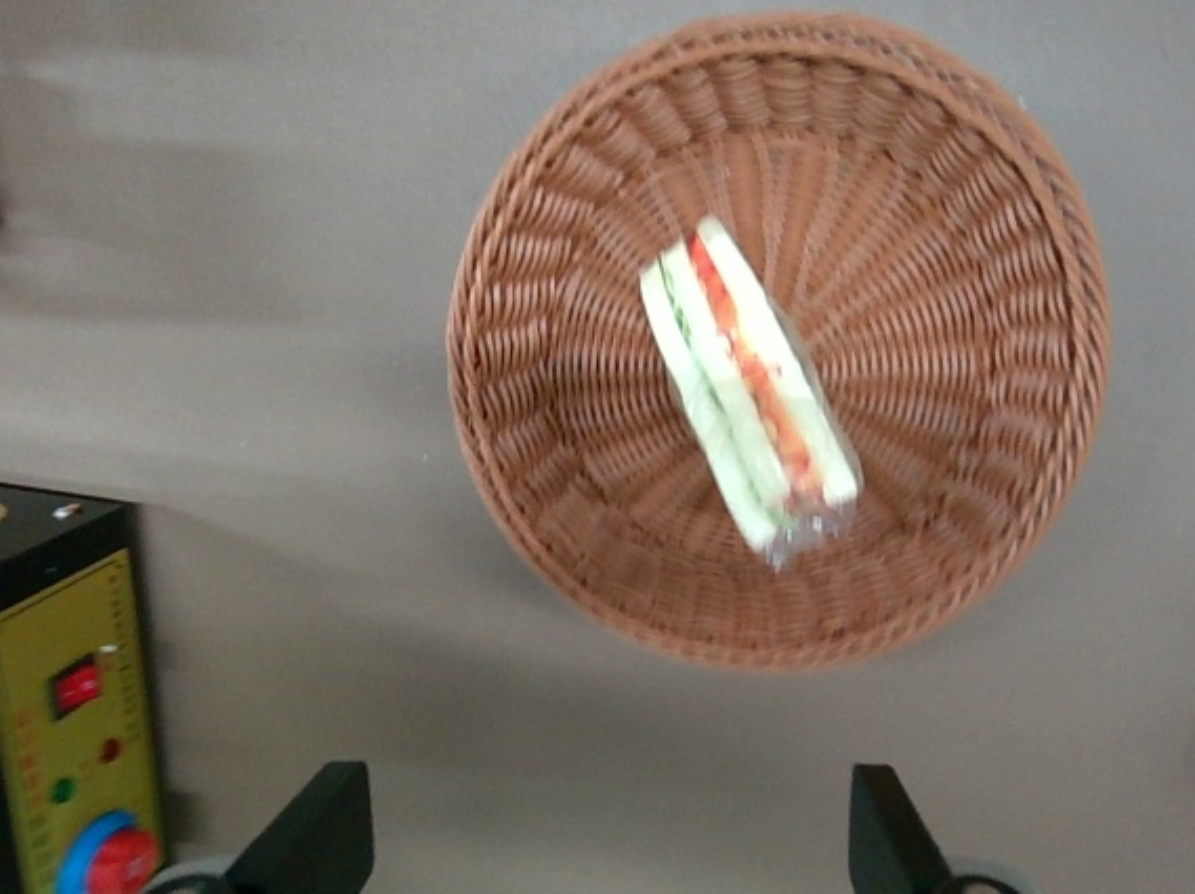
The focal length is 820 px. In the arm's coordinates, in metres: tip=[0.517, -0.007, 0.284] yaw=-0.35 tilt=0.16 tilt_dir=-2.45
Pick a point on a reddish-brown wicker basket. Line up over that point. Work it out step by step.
Reddish-brown wicker basket: at (528, 506)
Spot straight below the gripper: (693, 457)
Gap right in the image ≈ -0.080 m
Gap up in the image ≈ -0.018 m
Image right, in the arm's axes = (cos(yaw), sin(yaw)) = (cos(-0.35), sin(-0.35)) = (0.939, -0.343)
Image up, in the arm's axes = (-sin(yaw), cos(yaw)) = (0.343, 0.939)
Move = gap right × image right + gap up × image up = -0.080 × (0.939, -0.343) + (-0.018) × (0.343, 0.939) = (-0.081, 0.011) m
New position = tip + move = (0.517, -0.007) + (-0.081, 0.011) = (0.436, 0.004) m
Distance to move = √((-0.081)² + 0.011²) = 0.082 m
Lined up to begin with (within 0.02 m)? 0.082 ≥ 0.02, so no
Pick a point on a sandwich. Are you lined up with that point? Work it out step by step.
Sandwich: at (750, 401)
Spot straight below the gripper: (693, 457)
Gap right in the image ≈ 0.028 m
Gap up in the image ≈ 0.043 m
Image right, in the arm's axes = (cos(yaw), sin(yaw)) = (cos(-0.35), sin(-0.35)) = (0.939, -0.343)
Image up, in the arm's axes = (-sin(yaw), cos(yaw)) = (0.343, 0.939)
Move = gap right × image right + gap up × image up = 0.028 × (0.939, -0.343) + 0.043 × (0.343, 0.939) = (0.041, 0.031) m
New position = tip + move = (0.517, -0.007) + (0.041, 0.031) = (0.558, 0.024) m
Distance to move = √(0.041² + 0.031²) = 0.051 m
Lined up (within 0.02 m)? 0.051 ≥ 0.02, so no
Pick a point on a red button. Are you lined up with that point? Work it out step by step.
Red button: at (110, 750)
Spot straight below the gripper: (693, 457)
Gap right in the image ≈ -0.334 m
Gap up in the image ≈ -0.168 m
Image right, in the arm's axes = (cos(yaw), sin(yaw)) = (cos(-0.35), sin(-0.35)) = (0.939, -0.343)
Image up, in the arm's axes = (-sin(yaw), cos(yaw)) = (0.343, 0.939)
Move = gap right × image right + gap up × image up = -0.334 × (0.939, -0.343) + (-0.168) × (0.343, 0.939) = (-0.371, -0.043) m
New position = tip + move = (0.517, -0.007) + (-0.371, -0.043) = (0.146, -0.050) m
Distance to move = √((-0.371)² + (-0.043)²) = 0.373 m
Lined up (within 0.02 m)? 0.373 ≥ 0.02, so no
